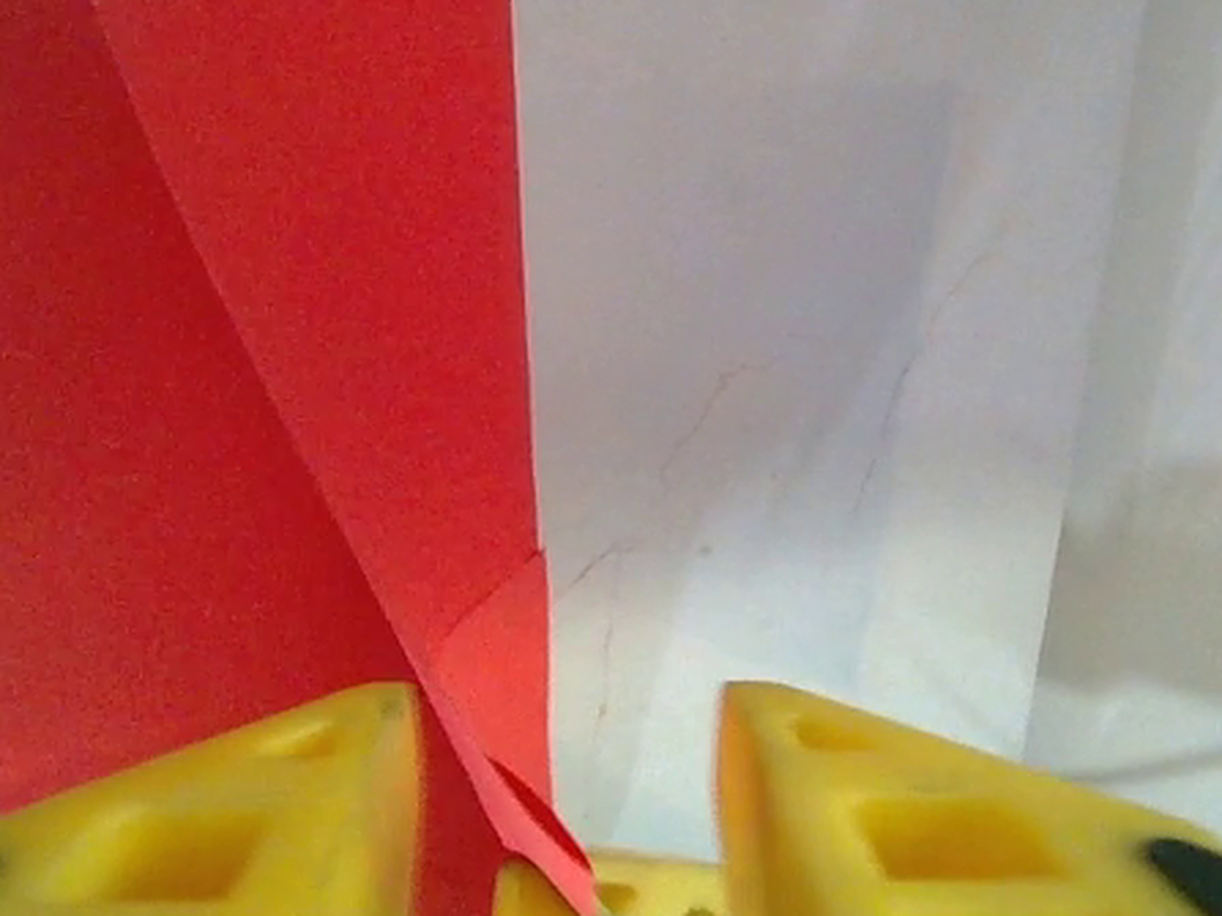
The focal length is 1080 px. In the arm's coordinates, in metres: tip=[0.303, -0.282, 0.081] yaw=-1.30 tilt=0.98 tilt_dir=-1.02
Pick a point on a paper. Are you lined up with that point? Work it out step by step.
Paper: at (222, 370)
Where the gripper would land if lowered vertically: (140, 568)
Gap right in the image ≈ 0.013 m
Gap up in the image ≈ 0.022 m
Image right, in the arm's axes = (cos(yaw), sin(yaw)) = (cos(-1.30), sin(-1.30)) = (0.267, -0.964)
Image up, in the arm's axes = (-sin(yaw), cos(yaw)) = (0.964, 0.267)
Move = gap right × image right + gap up × image up = 0.013 × (0.267, -0.964) + 0.022 × (0.964, 0.267) = (0.025, -0.007) m
Target = tip + move = (0.303, -0.282) + (0.025, -0.007) = (0.328, -0.289) m
Length of the move = √(0.025² + (-0.007)²) = 0.026 m
Lined up (within 0.02 m)? 0.026 ≥ 0.02, so no
